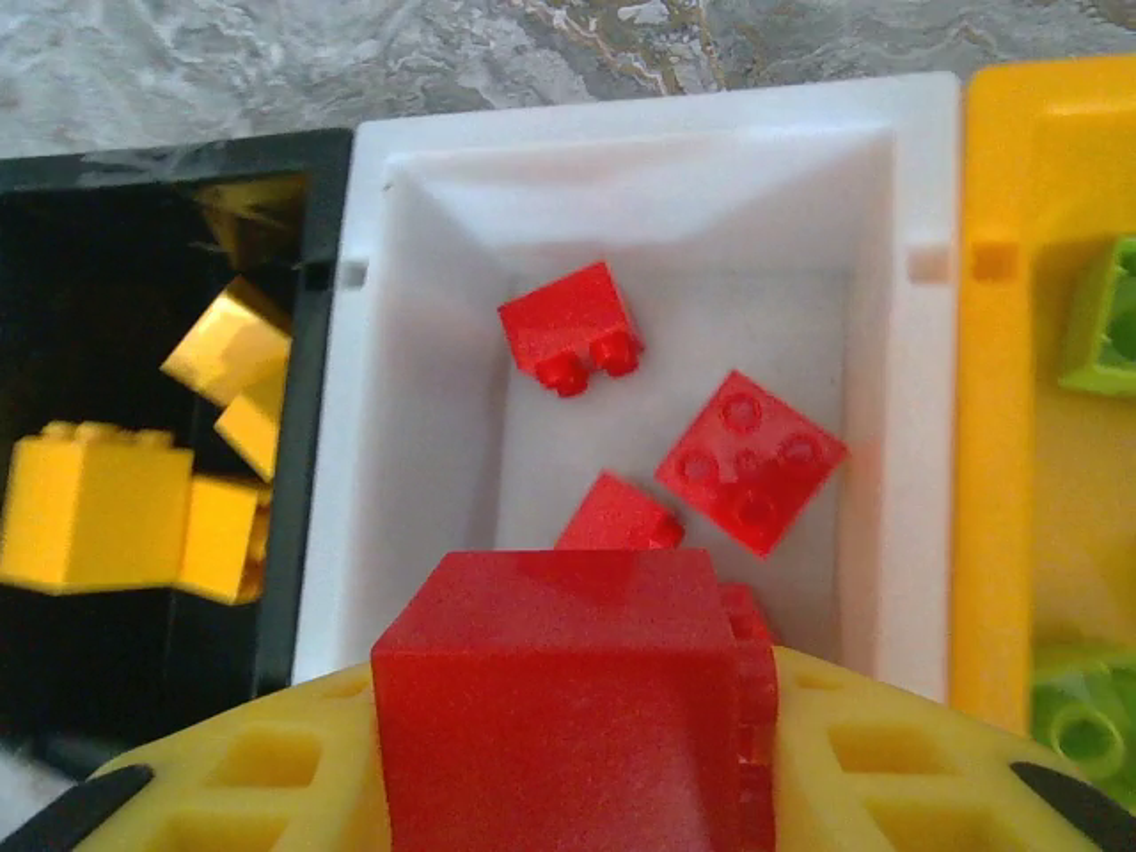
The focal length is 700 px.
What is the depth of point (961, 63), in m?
0.19
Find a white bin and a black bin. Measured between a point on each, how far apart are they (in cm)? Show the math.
White bin: at (426, 229), depth ≈ 16.1 cm
Black bin: at (123, 215), depth ≈ 19.0 cm
Offset across the image ≈ 9.1 cm
Depth offset = 19.0 − 16.1 = 2.9 cm
Straight-line distance = √(offset across the image² + depth offset²) = √(9.1² + 2.9²) = 9.6 cm
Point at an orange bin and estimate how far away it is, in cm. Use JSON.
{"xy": [1030, 355], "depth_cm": 11.0}
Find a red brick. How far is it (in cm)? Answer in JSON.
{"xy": [560, 700], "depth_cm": 6.8}
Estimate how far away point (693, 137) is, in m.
0.13
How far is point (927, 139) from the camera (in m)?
0.12
